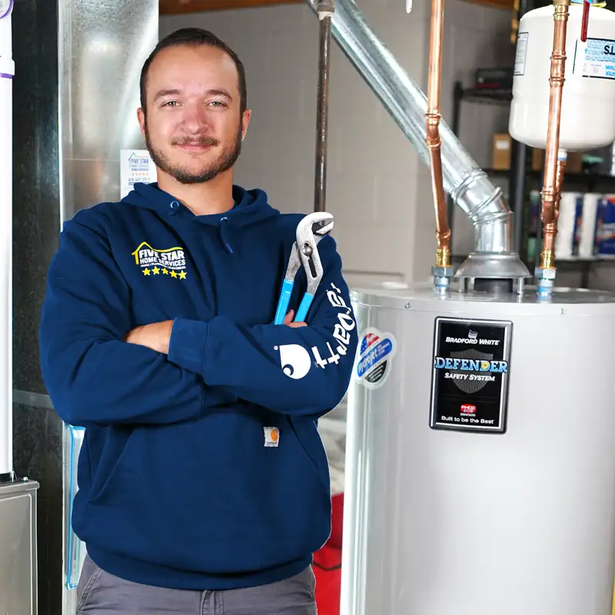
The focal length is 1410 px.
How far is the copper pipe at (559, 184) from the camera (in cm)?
271.6
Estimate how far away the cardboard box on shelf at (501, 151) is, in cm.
635.1
